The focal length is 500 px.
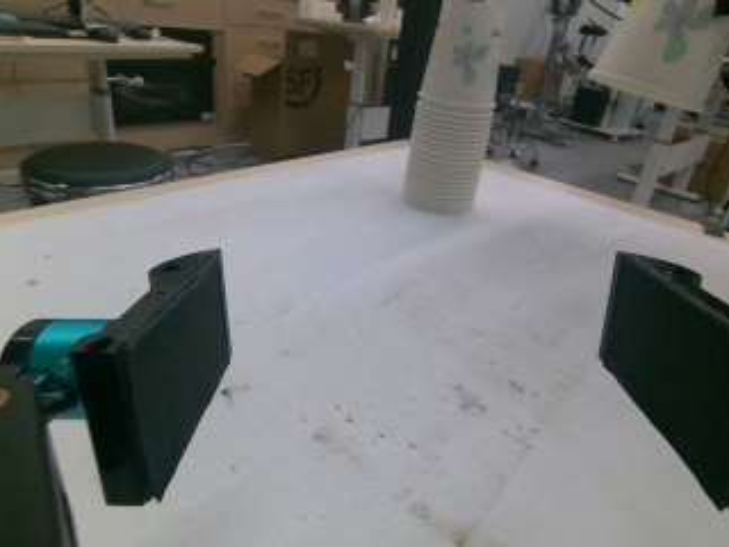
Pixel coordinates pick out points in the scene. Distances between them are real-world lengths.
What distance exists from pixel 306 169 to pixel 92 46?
41.67 inches

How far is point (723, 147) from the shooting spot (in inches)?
111.89

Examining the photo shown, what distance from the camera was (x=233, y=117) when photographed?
280.4 centimetres

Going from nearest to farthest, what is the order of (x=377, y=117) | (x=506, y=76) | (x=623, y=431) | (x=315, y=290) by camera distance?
(x=623, y=431) < (x=315, y=290) < (x=377, y=117) < (x=506, y=76)

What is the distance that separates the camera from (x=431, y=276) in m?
0.356

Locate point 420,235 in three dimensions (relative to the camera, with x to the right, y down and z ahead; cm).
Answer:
(4.8, -3.2, 42.1)

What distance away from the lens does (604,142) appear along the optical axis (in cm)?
408.2

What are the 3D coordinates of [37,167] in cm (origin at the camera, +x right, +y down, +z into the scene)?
(-69.9, -22.7, 105.9)

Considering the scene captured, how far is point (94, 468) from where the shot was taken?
0.188 metres

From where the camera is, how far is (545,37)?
4.018 m

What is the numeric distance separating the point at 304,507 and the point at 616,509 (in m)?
0.124

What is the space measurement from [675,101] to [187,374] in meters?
0.314

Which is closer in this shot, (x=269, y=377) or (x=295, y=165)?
(x=269, y=377)

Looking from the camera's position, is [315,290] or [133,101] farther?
[133,101]

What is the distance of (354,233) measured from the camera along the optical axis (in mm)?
409

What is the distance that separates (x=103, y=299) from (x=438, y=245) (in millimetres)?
248

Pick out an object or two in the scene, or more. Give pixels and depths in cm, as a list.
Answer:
- white mat (367,299): 31.8 cm

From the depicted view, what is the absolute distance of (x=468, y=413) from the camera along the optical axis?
0.773 feet
